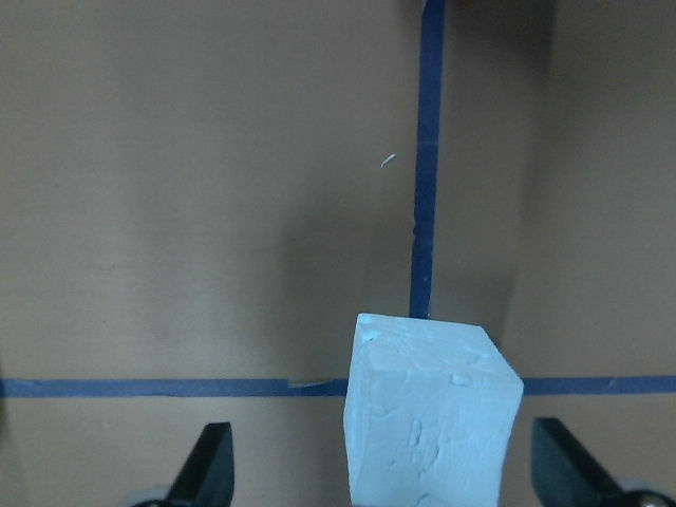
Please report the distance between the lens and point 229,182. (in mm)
217 millimetres, roughly.

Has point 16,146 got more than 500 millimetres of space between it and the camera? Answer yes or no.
No.

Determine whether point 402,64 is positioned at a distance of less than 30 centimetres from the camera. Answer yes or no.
Yes.

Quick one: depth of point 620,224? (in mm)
It's about 225 millimetres away.

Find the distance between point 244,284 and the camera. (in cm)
Its depth is about 22.9 centimetres.

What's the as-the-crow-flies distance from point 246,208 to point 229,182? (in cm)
I get 1.4 centimetres.

